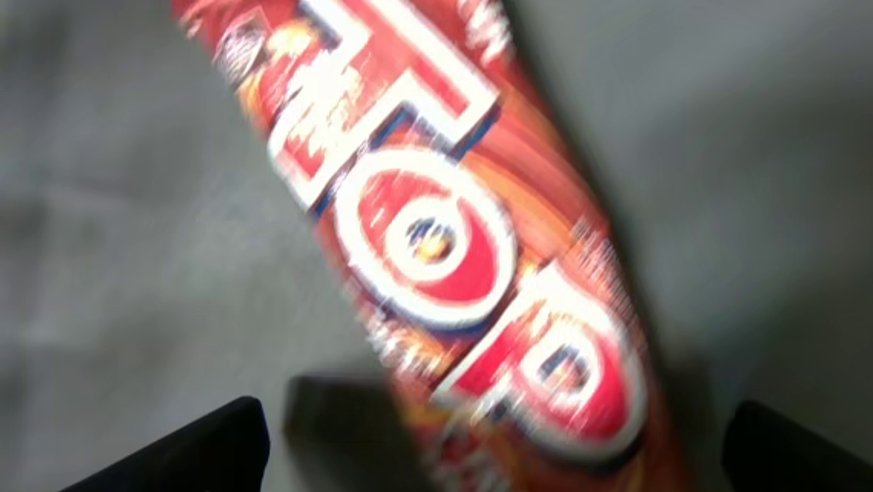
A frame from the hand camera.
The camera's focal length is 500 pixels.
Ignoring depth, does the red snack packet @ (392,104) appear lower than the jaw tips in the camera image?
No.
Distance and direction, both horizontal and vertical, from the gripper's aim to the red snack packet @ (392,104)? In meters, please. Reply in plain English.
Aligning the claw with the red snack packet @ (392,104) in the tool frame takes 0.016 m to the left and 0.058 m up.
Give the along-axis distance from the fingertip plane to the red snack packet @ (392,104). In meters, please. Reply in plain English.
Looking down the gripper's axis, the fingertips are behind the red snack packet @ (392,104) by 0.013 m.
